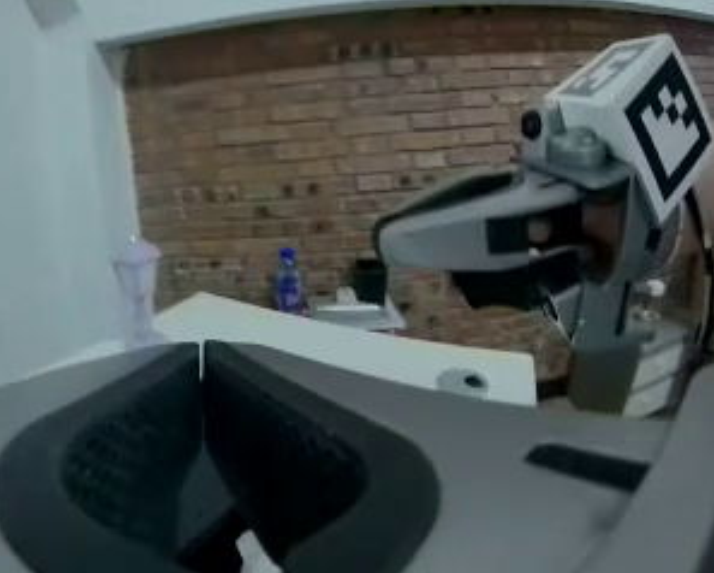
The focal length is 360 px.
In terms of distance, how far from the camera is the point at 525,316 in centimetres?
166.1

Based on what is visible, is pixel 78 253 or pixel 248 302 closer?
pixel 78 253

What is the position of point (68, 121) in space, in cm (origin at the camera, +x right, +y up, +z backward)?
(-86.6, 47.7, -79.2)

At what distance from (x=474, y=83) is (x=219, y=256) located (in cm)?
115.3

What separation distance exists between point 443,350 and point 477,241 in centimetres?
48.2

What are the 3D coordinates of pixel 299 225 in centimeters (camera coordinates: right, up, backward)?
(-20.0, 21.6, -131.7)

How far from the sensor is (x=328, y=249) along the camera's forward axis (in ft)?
4.511

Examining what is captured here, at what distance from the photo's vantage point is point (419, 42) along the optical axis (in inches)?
46.45

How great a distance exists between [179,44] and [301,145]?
1.927ft

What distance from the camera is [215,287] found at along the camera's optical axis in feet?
4.390

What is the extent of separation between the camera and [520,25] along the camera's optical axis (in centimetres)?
124.8

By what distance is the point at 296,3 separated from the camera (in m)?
0.892

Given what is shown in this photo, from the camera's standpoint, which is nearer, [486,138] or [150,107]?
[150,107]

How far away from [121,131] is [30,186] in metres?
0.405

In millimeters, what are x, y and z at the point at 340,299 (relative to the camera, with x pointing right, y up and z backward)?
(-57, -46, -1339)

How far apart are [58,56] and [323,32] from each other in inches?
36.67

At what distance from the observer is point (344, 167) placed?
1.279 metres

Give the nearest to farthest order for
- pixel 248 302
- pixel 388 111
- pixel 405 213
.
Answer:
pixel 405 213, pixel 388 111, pixel 248 302

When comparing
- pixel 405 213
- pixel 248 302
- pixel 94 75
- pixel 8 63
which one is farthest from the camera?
pixel 248 302

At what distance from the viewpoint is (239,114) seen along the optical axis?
3.676 ft

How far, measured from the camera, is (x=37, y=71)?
67.4 centimetres

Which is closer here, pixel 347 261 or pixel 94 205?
pixel 94 205

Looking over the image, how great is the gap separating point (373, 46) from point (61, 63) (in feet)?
3.596
